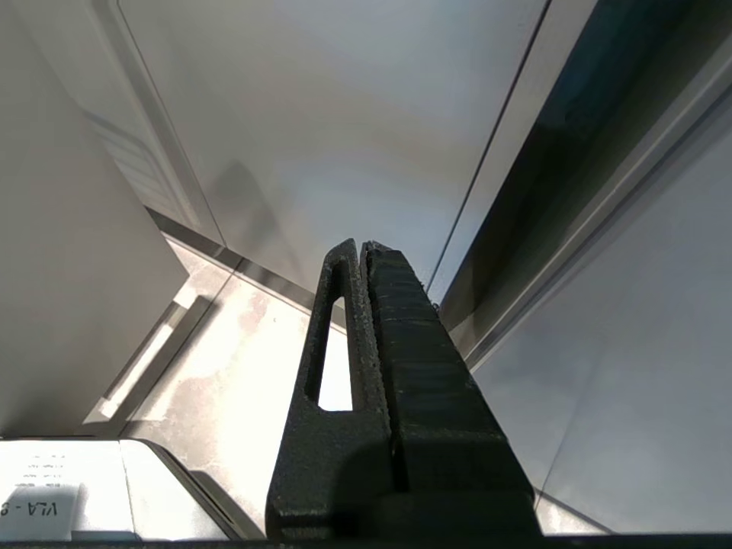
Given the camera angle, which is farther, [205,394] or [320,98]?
[205,394]

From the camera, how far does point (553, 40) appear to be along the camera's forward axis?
0.27 m

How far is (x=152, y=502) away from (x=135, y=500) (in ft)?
0.06

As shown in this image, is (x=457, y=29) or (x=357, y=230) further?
(x=357, y=230)

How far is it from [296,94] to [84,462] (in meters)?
0.44

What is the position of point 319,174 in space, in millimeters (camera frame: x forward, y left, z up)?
(482, 47, 99)

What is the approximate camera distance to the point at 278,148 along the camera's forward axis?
476 mm

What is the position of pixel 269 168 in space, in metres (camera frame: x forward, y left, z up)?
(0.520, 0.105, 0.113)

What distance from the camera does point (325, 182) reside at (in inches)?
19.29

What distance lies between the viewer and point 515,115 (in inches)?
12.94

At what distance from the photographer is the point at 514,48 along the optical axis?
0.939ft

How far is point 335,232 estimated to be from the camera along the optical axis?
0.58 m

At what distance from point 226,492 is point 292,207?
48.2 centimetres

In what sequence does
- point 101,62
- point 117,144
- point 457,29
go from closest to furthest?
point 457,29 < point 101,62 < point 117,144

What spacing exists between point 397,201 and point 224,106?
0.618 feet

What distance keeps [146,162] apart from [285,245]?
0.23 meters

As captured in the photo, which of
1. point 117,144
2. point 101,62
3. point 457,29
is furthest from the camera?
point 117,144

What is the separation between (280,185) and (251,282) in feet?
1.27

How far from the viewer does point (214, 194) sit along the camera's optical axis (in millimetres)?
642

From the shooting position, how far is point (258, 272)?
0.91 metres

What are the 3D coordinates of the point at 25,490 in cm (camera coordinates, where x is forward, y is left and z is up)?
(48.7, 36.3, -23.1)

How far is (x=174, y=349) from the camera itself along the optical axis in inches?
32.81

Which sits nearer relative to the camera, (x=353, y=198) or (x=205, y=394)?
(x=353, y=198)
